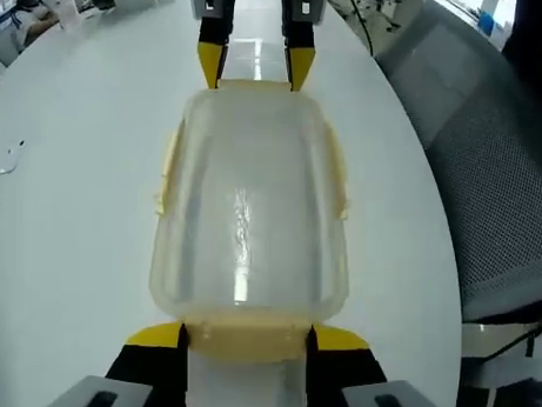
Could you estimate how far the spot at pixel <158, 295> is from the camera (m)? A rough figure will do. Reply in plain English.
The depth of the spot at pixel <158, 295> is 0.16 m.
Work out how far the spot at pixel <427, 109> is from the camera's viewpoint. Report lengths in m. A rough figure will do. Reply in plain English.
The distance between the lens and the spot at pixel <427, 109> is 0.31 m.
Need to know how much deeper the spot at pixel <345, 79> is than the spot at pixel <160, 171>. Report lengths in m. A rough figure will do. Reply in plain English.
Compared with the spot at pixel <160, 171>, the spot at pixel <345, 79> is farther from the lens by 0.10 m.
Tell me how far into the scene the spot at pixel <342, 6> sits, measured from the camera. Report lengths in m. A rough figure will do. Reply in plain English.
The distance from the camera to the spot at pixel <342, 6> is 2.54 m.
